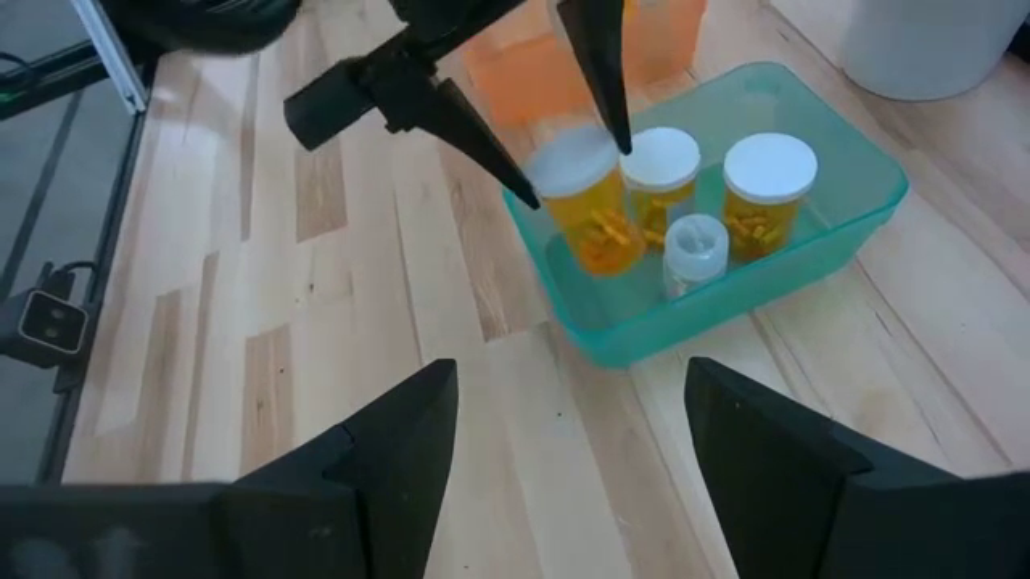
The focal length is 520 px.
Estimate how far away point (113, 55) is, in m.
0.593
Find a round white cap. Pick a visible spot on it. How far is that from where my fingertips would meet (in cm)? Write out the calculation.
Where the fingertips would meet: at (570, 383), depth ≈ 10.9 cm
Round white cap: at (573, 161), depth ≈ 23.9 cm
Ahead = object depth − fingertip depth = 23.9 − 10.9 = 13.0 cm
Right of the fingertips ≈ 1.4 cm
Down from the fingertips ≈ -7.9 cm
Total distance = √(ahead² + right² + down²) = √(13.0² + 1.4² + (-7.9)²) = 15.3 cm
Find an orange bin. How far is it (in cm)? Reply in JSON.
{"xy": [520, 57], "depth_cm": 38.0}
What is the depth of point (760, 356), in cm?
29.3
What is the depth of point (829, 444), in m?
0.067
